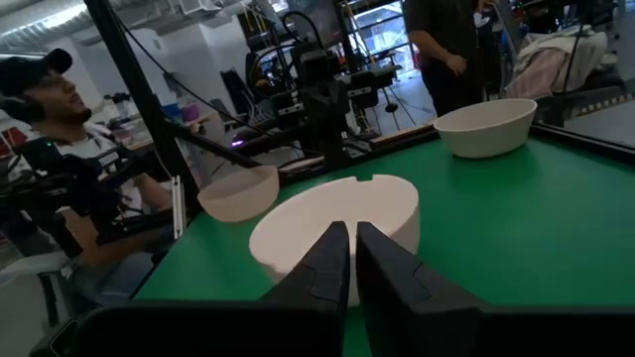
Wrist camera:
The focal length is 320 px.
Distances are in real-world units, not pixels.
| distance between the point at (445,202) and the point at (313,266) | 0.44 m |
| the point at (529,179) camera distance | 0.45 m |
| the point at (312,140) distance from lens | 0.75 m |
